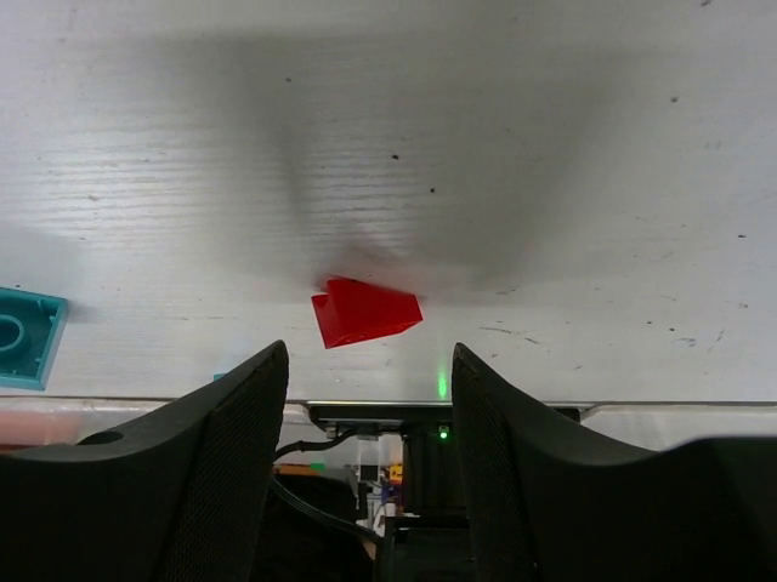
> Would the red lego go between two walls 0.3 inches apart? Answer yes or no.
No.
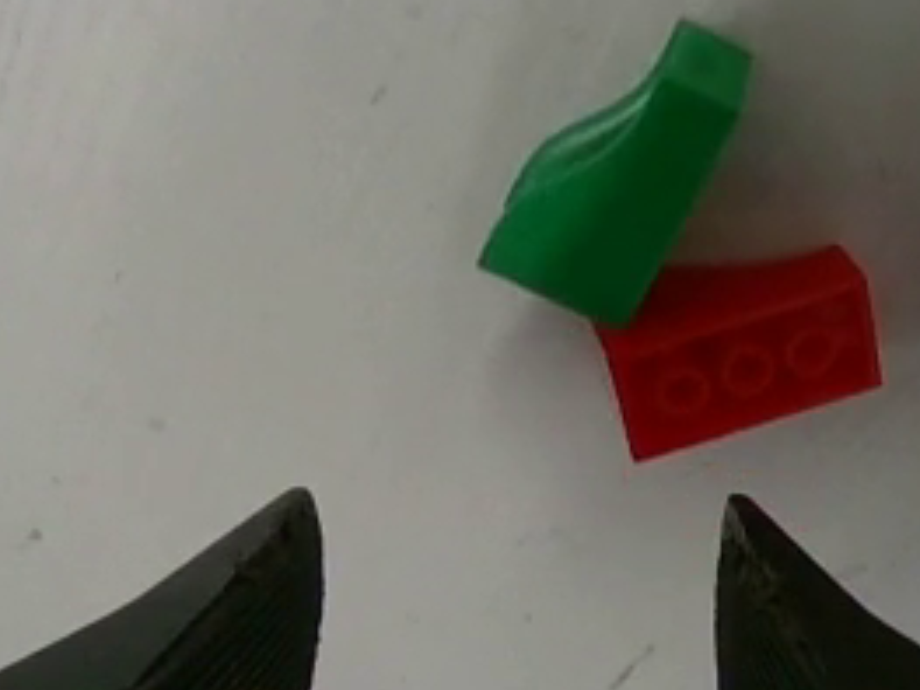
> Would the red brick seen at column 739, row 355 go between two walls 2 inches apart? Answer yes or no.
Yes.
